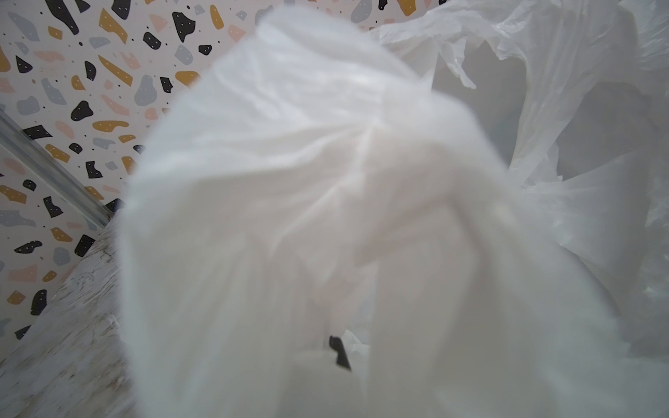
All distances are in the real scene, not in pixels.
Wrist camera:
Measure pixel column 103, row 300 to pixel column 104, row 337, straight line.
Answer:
3.2 in
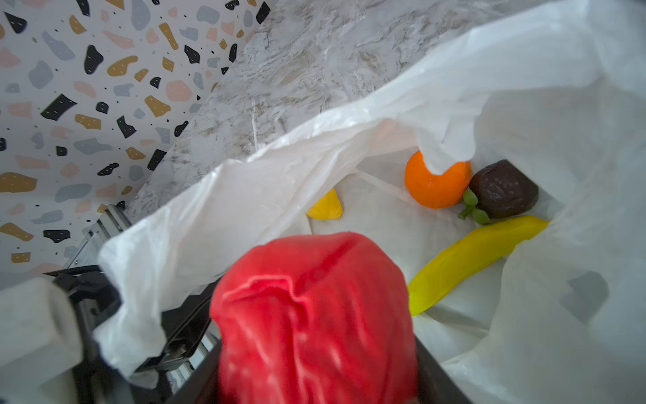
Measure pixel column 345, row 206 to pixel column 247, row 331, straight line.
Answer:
11.1 in
